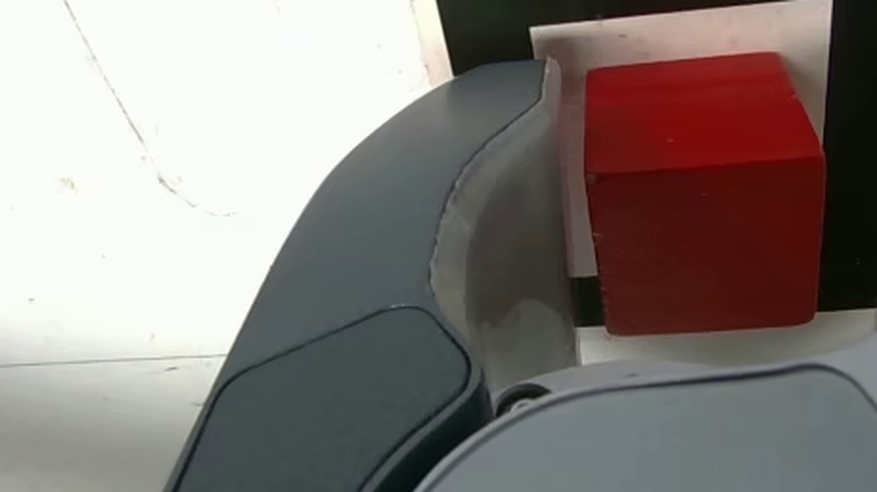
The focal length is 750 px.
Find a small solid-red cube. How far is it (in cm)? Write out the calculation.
Location: (703, 163)
Endpoints: (589, 203), (824, 185)
Apparent size = √((824 - 589)² + (203 - 185)²) = 236 px
Physical size ≈ 4.0 cm
Depth = focal length · physical size / apparent size = 750 · 4.0 / 236 = 12.7 cm
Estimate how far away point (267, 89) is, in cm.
16.6
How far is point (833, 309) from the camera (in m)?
0.194
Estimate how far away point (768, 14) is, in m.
0.151
